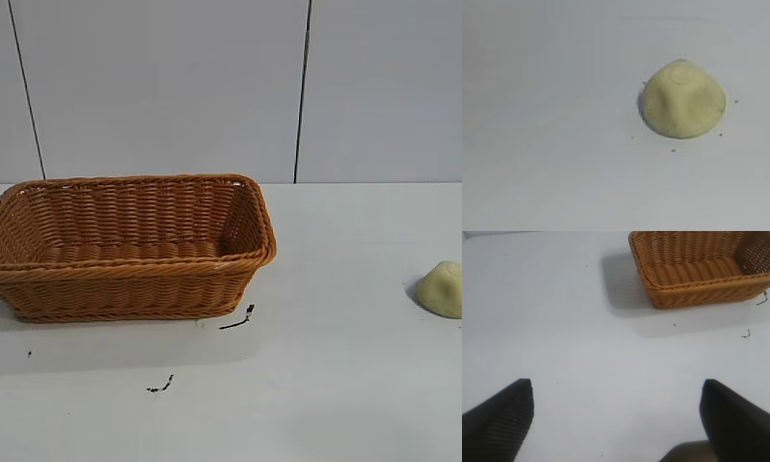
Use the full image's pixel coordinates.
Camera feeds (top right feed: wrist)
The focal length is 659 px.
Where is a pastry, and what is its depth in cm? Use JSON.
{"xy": [685, 100], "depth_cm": 46.5}
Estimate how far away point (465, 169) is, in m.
0.470
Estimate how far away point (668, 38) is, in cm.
55.8
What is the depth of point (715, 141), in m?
0.480
